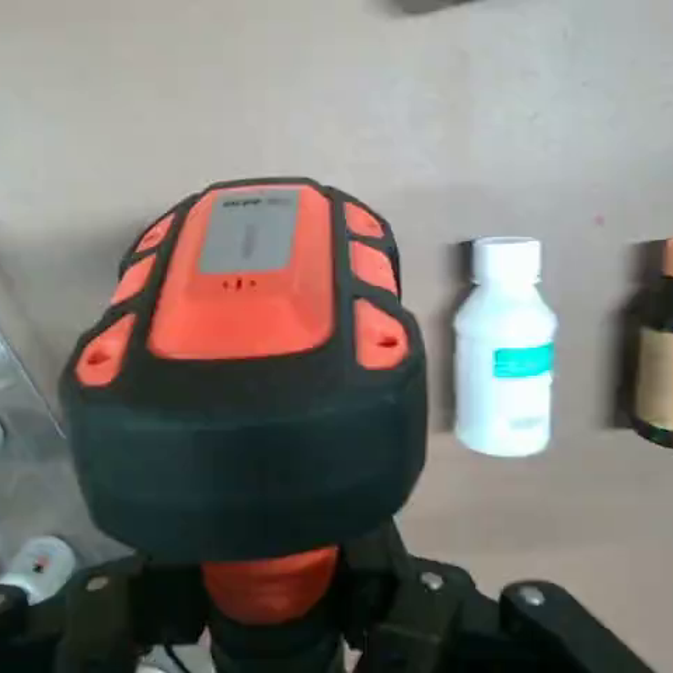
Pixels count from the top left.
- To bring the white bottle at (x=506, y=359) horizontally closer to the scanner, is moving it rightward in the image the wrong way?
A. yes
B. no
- A. yes
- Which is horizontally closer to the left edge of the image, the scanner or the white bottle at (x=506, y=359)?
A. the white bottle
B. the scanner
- B. the scanner
